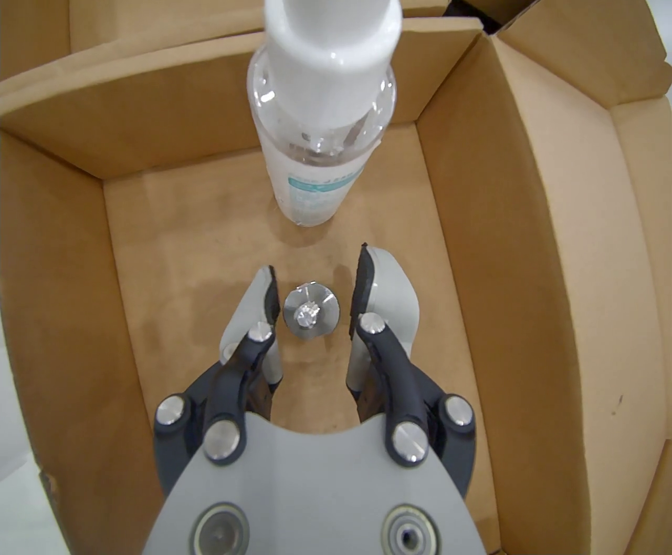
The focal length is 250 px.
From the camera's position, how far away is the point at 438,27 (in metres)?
0.099

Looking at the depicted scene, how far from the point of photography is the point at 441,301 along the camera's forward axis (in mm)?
166

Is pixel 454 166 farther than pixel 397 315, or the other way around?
pixel 454 166

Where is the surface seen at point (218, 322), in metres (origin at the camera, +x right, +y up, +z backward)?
(-0.067, -0.034, -0.151)

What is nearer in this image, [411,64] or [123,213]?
[411,64]

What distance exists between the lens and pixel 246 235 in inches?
6.11

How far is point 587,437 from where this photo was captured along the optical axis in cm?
10.4

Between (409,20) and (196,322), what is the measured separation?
0.185 m

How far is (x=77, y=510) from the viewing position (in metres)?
0.085

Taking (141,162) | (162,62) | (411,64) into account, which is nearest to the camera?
(162,62)

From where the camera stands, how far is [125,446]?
0.120 metres

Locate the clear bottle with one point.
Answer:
[316, 158]

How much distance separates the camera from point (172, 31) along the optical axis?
0.092m

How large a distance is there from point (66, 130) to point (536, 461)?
0.969 ft

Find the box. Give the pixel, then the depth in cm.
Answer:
(525, 253), 11.6 cm

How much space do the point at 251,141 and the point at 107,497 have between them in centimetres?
19.4

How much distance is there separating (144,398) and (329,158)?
0.171m

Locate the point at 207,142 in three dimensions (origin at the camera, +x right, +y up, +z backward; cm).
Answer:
(-6.9, 7.1, -14.0)

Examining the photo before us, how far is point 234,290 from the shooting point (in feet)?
0.501
